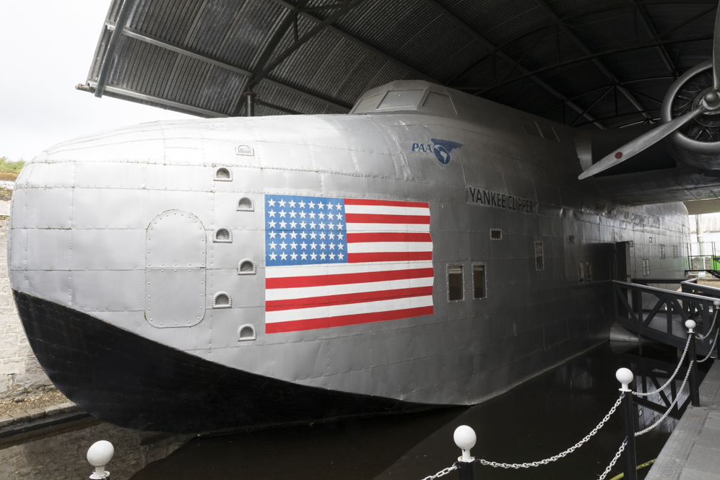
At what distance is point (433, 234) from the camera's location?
22.6ft

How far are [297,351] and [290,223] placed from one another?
1.59m

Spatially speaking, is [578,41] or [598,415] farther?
[578,41]

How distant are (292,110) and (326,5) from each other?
469cm

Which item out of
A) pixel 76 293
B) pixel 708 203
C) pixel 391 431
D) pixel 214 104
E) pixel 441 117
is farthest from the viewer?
pixel 708 203

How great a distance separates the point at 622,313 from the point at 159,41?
550 inches

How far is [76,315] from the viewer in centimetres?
489

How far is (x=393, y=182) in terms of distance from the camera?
6.57m

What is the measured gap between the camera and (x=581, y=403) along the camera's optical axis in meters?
7.75

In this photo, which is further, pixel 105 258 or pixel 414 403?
pixel 414 403

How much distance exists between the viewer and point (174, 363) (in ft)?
16.8

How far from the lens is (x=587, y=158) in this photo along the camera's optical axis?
37.0 feet

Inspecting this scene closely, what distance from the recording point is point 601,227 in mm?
12113

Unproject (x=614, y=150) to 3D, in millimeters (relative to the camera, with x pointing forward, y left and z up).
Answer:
(10949, -6106, 2150)

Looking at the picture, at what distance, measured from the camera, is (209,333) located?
5.19m

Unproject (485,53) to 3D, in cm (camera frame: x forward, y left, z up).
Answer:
(1438, -397, 587)

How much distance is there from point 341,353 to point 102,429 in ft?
15.0

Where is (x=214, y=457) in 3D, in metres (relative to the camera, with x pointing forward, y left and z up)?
(5.69, 1.81, -2.72)

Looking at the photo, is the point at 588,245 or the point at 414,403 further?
the point at 588,245

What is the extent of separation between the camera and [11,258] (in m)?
4.94

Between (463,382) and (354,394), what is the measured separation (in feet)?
6.49

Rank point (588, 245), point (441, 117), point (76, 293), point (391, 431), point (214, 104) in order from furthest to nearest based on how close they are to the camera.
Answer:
1. point (214, 104)
2. point (588, 245)
3. point (441, 117)
4. point (391, 431)
5. point (76, 293)

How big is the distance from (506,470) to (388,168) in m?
4.16
